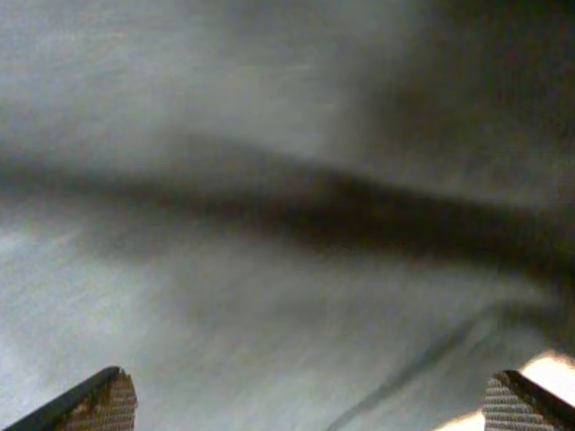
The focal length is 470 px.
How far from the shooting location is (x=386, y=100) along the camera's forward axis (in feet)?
0.273

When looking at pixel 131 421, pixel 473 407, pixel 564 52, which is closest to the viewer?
pixel 564 52

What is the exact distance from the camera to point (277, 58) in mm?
83

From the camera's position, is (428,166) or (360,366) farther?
(360,366)

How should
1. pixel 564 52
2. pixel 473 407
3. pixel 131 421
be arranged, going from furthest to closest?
pixel 473 407
pixel 131 421
pixel 564 52

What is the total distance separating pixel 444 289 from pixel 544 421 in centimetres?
3.6

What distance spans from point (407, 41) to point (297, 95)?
0.070 ft

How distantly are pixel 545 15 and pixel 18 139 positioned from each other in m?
0.106

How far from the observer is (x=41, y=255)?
123mm

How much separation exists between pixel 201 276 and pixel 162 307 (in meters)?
0.017

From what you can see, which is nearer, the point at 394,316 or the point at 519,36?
the point at 519,36

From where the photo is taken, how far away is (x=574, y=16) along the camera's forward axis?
0.071 meters

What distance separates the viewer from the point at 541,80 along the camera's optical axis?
0.076 meters

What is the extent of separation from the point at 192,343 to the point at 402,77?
8.9 cm

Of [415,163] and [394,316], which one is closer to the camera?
[415,163]

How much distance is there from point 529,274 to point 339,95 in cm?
5.5

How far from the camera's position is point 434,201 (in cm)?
9.2

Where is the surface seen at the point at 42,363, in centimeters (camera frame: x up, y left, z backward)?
(-4.7, 7.7, -15.0)

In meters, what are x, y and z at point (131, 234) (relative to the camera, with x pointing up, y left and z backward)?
(-0.004, 0.037, -0.112)

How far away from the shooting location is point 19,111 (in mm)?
101

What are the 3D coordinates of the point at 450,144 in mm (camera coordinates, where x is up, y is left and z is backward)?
(13, -30, -85)

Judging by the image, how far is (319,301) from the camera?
112 millimetres

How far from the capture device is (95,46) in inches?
3.52
